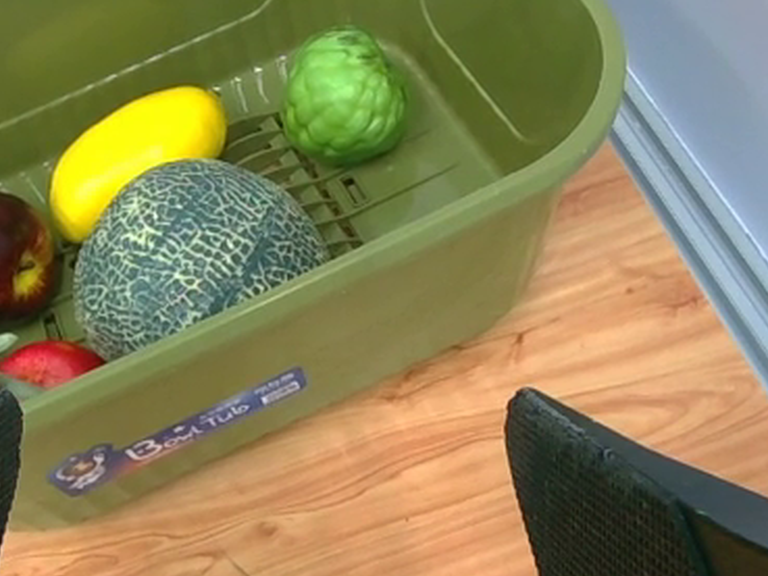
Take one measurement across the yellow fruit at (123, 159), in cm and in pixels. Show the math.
True size ≈ 11.4 cm
Opposite edges: (52, 204), (219, 100)
Size in pixels = √((219 - 52)² + (204 - 100)²) = 197 px
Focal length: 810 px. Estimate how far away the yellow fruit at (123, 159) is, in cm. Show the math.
Distance from the camera = focal length · true size / size in pixels = 810 · 11.4 / 197 = 46.9 cm
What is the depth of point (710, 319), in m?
0.427
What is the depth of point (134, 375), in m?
0.283
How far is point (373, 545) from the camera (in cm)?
39.9
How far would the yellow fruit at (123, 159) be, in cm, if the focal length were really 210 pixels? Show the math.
Distance from the camera = focal length · true size / size in pixels = 210 · 11.4 / 197 = 12.2 cm
